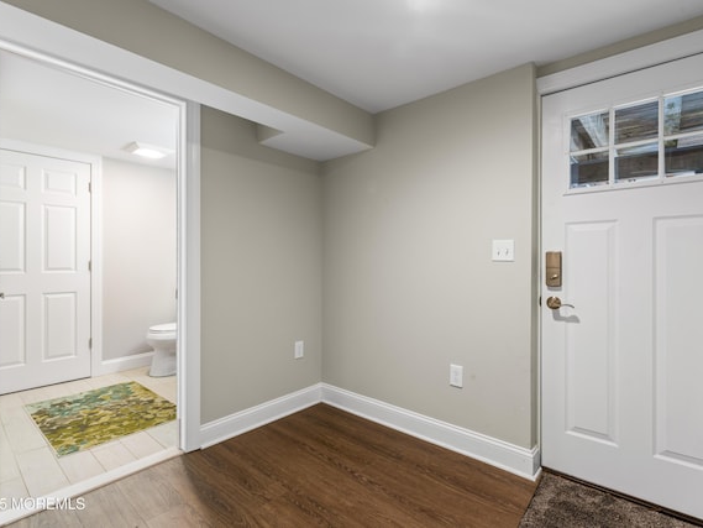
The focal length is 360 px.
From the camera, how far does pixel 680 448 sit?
1.68 m

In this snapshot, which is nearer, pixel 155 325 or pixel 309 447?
pixel 309 447

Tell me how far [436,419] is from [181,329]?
1.72 meters

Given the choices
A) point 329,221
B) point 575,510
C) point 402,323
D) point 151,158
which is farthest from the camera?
point 151,158

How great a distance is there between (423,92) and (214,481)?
8.50 feet

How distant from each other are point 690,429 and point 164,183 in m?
4.92

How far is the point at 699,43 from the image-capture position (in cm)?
161

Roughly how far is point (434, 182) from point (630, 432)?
5.66ft

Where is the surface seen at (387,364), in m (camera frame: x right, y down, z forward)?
(0.26, 0.73, 2.65)

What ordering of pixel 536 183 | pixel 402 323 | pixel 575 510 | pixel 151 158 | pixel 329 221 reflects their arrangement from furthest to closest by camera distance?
pixel 151 158 > pixel 329 221 > pixel 402 323 > pixel 536 183 > pixel 575 510

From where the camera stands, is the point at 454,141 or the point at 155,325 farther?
the point at 155,325

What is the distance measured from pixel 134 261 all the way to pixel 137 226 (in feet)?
1.29

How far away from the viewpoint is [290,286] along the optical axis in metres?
2.88

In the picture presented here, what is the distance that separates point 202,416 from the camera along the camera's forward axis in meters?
2.31

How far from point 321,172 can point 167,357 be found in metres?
2.54

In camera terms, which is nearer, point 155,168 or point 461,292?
point 461,292

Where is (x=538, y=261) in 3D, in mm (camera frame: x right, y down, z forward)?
(1067, -14, 2058)

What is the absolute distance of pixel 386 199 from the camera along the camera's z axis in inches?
104

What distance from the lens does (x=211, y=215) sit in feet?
7.83

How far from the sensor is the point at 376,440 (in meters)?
2.39

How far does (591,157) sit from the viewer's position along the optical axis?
1916 mm

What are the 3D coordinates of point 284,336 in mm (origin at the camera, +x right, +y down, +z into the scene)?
(-517, 567, 2831)

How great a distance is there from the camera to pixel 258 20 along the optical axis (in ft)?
5.48
